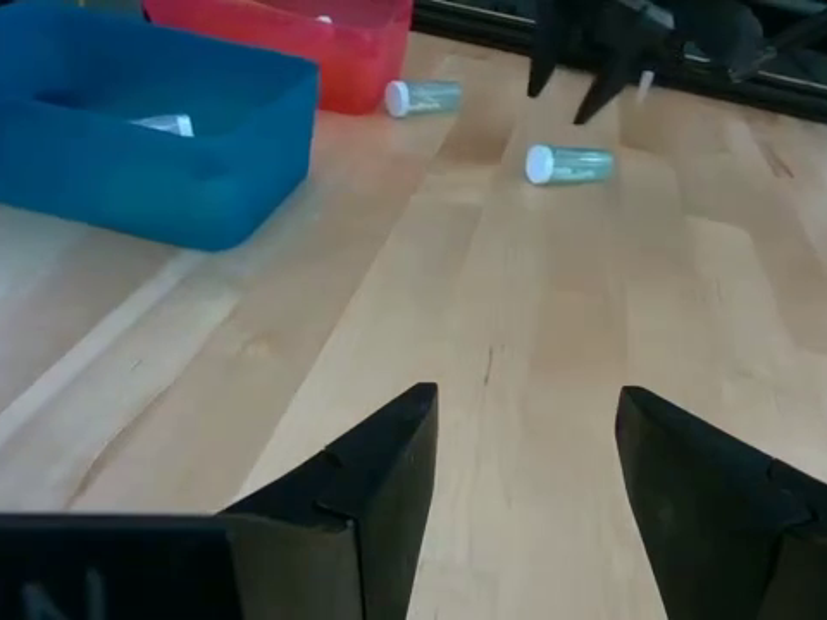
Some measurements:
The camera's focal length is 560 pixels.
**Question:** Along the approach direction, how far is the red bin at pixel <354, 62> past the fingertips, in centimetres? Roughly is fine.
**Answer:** approx. 36 centimetres

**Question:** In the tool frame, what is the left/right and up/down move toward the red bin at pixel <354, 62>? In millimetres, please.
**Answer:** left by 106 millimetres; up by 93 millimetres

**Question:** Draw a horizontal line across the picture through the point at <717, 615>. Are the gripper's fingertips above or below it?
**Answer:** above

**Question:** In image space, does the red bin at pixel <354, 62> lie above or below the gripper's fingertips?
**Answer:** above

